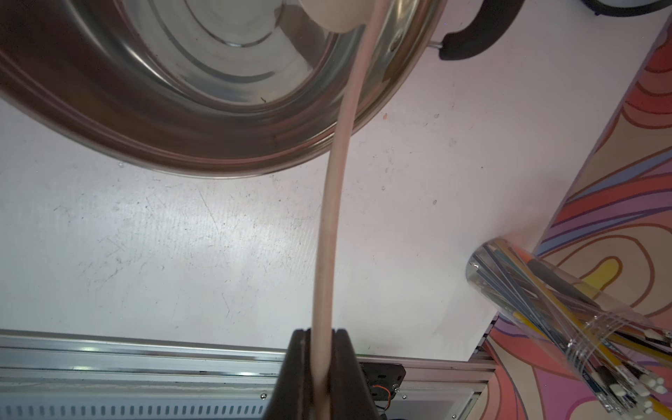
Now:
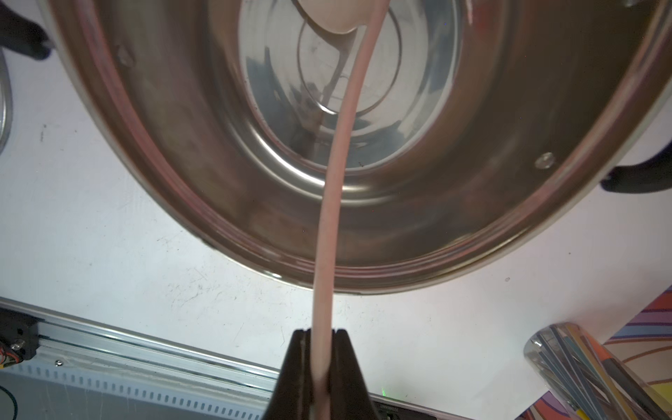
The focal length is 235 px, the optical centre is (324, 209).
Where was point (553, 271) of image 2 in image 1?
[473, 188]
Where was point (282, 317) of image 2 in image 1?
[221, 281]
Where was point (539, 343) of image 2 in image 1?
[477, 265]
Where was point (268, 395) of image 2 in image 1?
[223, 379]
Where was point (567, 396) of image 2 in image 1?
[505, 303]
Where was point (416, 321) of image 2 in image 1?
[361, 262]
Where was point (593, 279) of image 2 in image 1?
[508, 192]
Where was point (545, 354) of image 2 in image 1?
[483, 272]
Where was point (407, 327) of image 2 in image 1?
[354, 271]
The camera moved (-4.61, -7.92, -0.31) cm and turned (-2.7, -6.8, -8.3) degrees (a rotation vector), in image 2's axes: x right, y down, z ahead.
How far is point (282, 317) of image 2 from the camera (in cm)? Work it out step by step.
Same point in image 1: (221, 281)
Lens distortion: small, but non-square pixels can throw off triangulation
Depth ≈ 30.8 cm
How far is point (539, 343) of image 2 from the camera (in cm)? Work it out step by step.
Same point in image 1: (477, 265)
Lens distortion: small, but non-square pixels can throw off triangulation
Depth ≈ 32.4 cm
